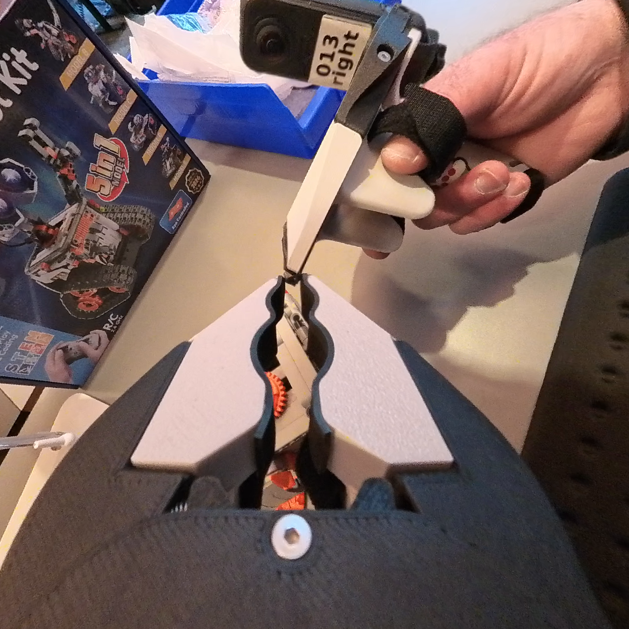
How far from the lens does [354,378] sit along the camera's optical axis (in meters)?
0.08

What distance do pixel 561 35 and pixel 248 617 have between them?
0.771 ft

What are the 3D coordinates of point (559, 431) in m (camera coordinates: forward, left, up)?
(0.203, -0.144, -0.070)

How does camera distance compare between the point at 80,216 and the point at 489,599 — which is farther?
the point at 80,216

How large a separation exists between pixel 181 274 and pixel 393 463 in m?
0.37

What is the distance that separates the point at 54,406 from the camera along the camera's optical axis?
385mm

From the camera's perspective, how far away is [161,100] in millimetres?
390

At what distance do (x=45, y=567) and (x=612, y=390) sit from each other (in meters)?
0.26

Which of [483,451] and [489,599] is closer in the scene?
[489,599]

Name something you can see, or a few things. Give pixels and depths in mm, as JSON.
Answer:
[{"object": "blue bin", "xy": [243, 112], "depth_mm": 334}, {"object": "grey table", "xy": [243, 220], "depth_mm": 377}, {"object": "printed kit box", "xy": [35, 178], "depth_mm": 264}]

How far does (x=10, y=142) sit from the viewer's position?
24.3 cm

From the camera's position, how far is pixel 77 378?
1.203 feet

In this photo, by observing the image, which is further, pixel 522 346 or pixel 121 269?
pixel 121 269

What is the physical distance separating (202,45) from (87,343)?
344 millimetres

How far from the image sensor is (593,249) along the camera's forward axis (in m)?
0.23

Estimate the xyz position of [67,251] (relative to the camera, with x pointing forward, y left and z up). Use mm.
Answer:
(306, 249, 63)

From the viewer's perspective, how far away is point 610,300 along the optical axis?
0.21 metres

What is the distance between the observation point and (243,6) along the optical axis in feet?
0.58
